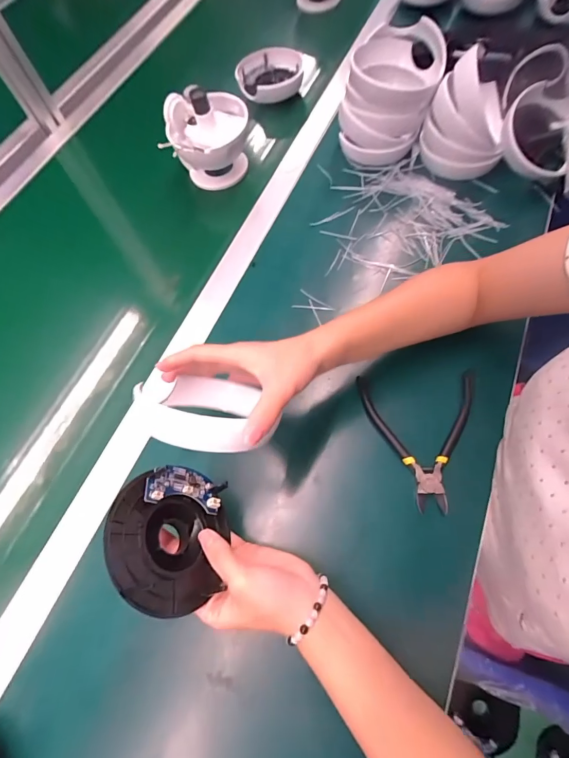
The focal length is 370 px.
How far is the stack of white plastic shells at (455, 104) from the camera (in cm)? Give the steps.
Edge pixels: (471, 46), (471, 180)
True size across the line of sight ≈ 18.1 cm
Size in the image = 180 - 46 = 134 px
Distance from the camera = focal length · true size / size in the image = 370 · 18.1 / 134 = 50.0 cm
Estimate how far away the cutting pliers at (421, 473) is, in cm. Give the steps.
Edge pixels: (358, 376), (445, 514)
True size across the line of sight ≈ 16.7 cm
Size in the image = √((445 - 358)² + (514 - 376)²) = 163 px
Distance from the camera = focal length · true size / size in the image = 370 · 16.7 / 163 = 37.9 cm
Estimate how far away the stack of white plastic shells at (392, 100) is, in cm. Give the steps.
Edge pixels: (424, 16), (360, 165)
True size across the line of sight ≈ 23.2 cm
Size in the image = √((424 - 360)² + (165 - 16)²) = 162 px
Distance from the camera = focal length · true size / size in the image = 370 · 23.2 / 162 = 53.0 cm
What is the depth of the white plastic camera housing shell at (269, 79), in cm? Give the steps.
Edge pixels: (235, 75), (303, 75)
True size across the line of sight ≈ 11.9 cm
Size in the image = 303 - 235 = 68 px
Distance from the camera = focal length · true size / size in the image = 370 · 11.9 / 68 = 64.8 cm
